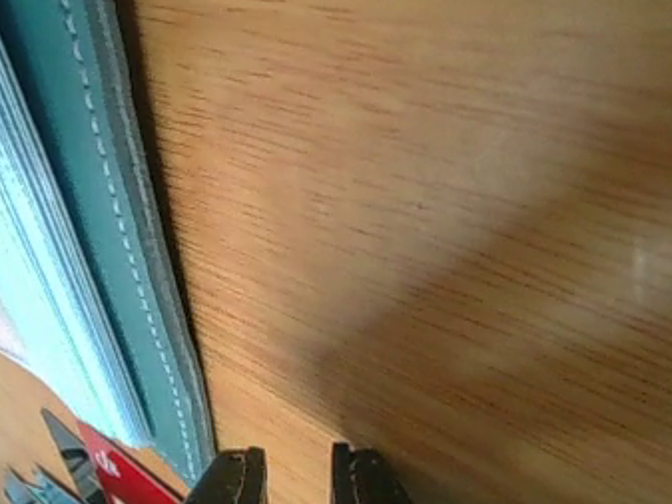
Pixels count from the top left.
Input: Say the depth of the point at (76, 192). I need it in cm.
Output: 9.2
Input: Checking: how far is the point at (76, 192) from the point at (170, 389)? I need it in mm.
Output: 35
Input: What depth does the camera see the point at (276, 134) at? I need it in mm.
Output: 72
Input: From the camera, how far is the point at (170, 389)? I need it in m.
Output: 0.113
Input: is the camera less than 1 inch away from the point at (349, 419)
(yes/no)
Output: no
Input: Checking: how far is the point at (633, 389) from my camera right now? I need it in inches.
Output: 2.4
